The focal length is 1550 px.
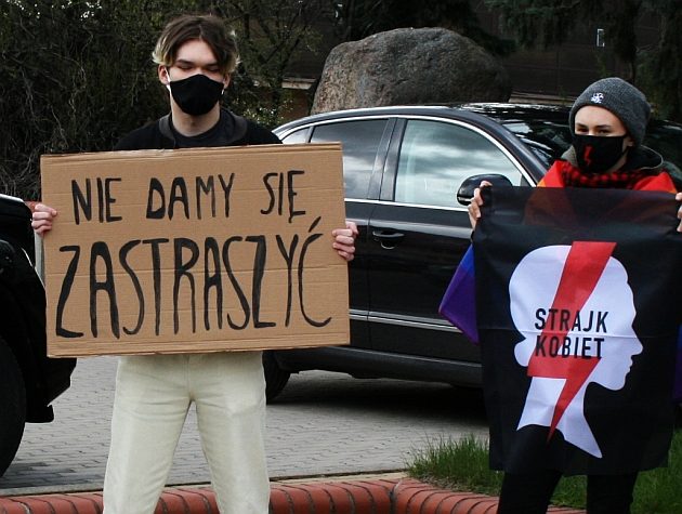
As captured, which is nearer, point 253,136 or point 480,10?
point 253,136

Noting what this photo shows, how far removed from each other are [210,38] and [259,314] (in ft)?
2.70

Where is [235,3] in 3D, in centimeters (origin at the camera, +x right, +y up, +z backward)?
(-168, 404, -2470)

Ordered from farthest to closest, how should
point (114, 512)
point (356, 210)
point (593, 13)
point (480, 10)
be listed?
point (480, 10)
point (593, 13)
point (356, 210)
point (114, 512)

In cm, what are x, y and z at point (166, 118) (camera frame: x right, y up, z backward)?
(-53, 42, -466)

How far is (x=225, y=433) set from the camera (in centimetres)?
443

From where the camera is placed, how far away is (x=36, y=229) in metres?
4.58

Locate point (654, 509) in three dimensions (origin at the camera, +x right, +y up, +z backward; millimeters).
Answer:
(1148, -924, -5672)

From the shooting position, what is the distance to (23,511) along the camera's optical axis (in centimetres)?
569

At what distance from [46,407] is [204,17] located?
96.3 inches

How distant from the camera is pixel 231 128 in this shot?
466 cm

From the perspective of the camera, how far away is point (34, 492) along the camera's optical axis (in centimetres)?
610

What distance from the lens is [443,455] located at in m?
6.39

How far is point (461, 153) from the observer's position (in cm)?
830

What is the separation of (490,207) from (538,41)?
13.3m

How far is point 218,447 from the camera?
446 centimetres

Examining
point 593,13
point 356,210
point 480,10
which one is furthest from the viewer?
point 480,10

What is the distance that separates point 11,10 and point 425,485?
42.5 feet

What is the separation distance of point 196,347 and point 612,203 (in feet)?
4.25

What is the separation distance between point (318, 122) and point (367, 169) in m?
0.69

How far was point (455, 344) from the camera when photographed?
26.3ft

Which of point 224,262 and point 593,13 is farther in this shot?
point 593,13

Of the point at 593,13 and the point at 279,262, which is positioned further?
the point at 593,13
